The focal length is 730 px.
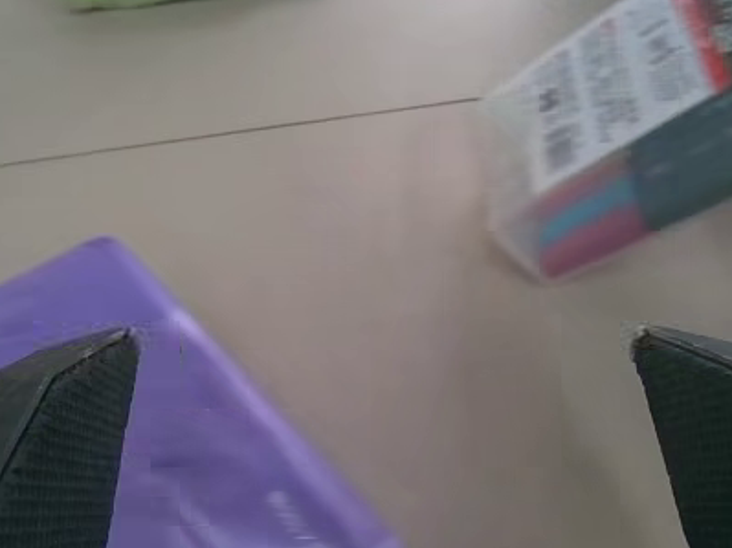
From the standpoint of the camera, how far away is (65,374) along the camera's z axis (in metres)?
0.08

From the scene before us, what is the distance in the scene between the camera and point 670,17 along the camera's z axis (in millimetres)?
202

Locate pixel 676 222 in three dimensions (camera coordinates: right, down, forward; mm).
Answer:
(80, -13, 192)

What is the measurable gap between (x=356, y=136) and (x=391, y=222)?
4.6cm

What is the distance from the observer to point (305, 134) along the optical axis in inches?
10.90

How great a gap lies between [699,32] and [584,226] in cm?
5.6

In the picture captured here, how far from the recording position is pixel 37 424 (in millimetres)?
68

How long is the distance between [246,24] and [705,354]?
0.27 metres

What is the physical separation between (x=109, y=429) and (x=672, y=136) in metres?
0.16

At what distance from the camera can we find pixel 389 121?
0.912 ft

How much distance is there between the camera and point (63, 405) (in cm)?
7.4

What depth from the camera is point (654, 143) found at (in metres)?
0.19

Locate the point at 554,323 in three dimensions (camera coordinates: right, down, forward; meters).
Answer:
(0.055, 0.015, 0.213)

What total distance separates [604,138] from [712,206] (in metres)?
0.04

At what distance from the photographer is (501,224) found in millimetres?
237

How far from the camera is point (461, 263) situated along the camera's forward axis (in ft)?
0.76

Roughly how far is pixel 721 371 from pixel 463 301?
139mm

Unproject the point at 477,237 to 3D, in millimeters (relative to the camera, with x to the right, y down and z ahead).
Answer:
(36, -12, 239)

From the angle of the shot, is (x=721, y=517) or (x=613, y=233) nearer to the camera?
(x=721, y=517)
